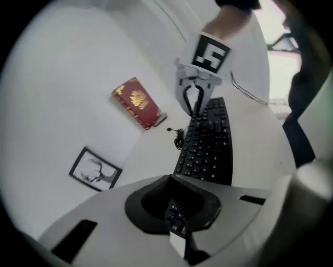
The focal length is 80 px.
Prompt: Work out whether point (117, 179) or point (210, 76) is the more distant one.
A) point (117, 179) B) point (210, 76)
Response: A

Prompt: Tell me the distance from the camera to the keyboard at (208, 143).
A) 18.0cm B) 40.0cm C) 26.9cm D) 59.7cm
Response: A

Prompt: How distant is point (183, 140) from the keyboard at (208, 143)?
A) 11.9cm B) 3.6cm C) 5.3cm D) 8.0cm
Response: D

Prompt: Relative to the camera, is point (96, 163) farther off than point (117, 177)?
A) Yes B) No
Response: B

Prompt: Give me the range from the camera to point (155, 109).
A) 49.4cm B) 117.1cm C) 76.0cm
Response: A

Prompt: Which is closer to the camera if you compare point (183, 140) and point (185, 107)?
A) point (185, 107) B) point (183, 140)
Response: A

